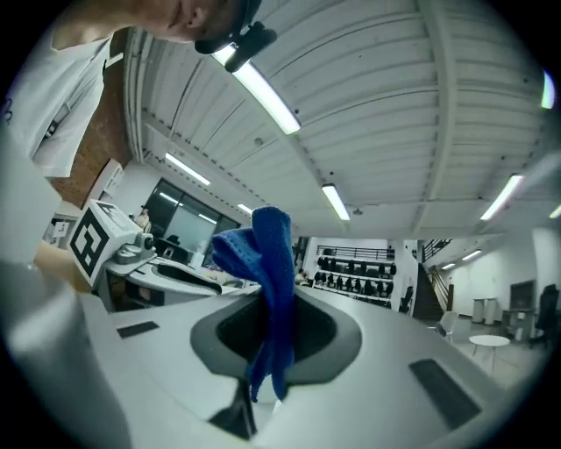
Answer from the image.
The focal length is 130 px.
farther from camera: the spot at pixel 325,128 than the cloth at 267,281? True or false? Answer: true
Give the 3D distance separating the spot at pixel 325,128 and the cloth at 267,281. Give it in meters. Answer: Around 1.902 m, point to point.
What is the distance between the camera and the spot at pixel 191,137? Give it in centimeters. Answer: Roughly 202.7 cm.
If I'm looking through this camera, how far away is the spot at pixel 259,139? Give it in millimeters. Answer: The camera is 1870 mm from the spot at pixel 259,139.
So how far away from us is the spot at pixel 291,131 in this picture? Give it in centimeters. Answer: The depth is 125.3 cm.
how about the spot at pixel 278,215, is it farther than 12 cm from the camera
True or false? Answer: false
